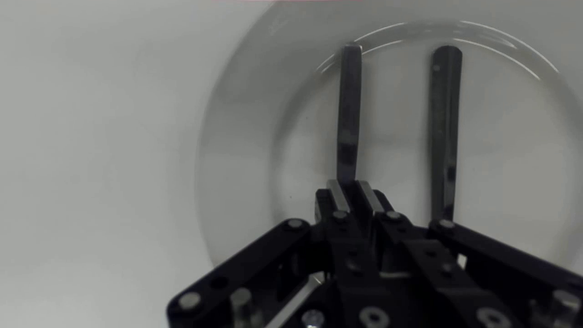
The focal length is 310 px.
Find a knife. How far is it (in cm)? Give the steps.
Pixel: (350, 100)
Edge pixels: (346, 184), (351, 44)
Size in the image = √((351 − 346)² + (184 − 44)²) = 140 px
Real size ≈ 7.8 cm
Distance = focal length × real size ÷ size in the image = 310 × 7.8 ÷ 140 = 17.3 cm
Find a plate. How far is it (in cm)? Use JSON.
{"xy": [237, 160], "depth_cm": 19.7}
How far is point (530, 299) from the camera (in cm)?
9.4
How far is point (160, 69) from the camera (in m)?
0.196
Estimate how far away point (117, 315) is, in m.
0.214
